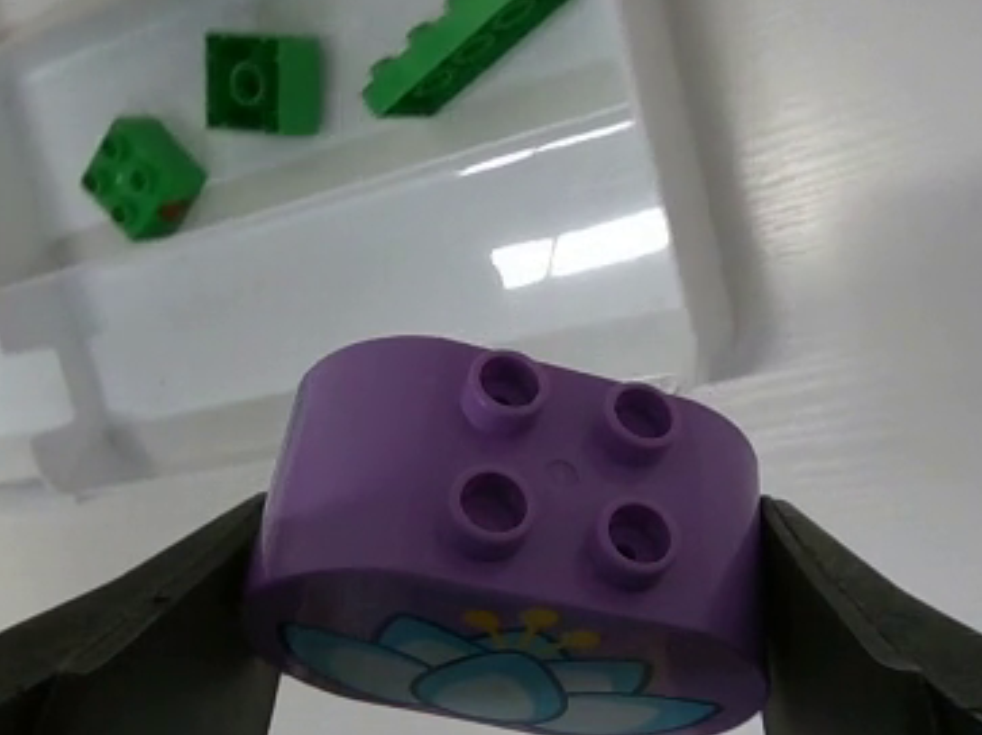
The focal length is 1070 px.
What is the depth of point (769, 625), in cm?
12.9
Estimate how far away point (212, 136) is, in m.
0.37
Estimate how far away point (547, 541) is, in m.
0.11
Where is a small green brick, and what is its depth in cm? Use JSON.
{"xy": [496, 14], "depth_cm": 29.1}
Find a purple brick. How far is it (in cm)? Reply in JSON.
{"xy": [509, 541], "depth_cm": 10.9}
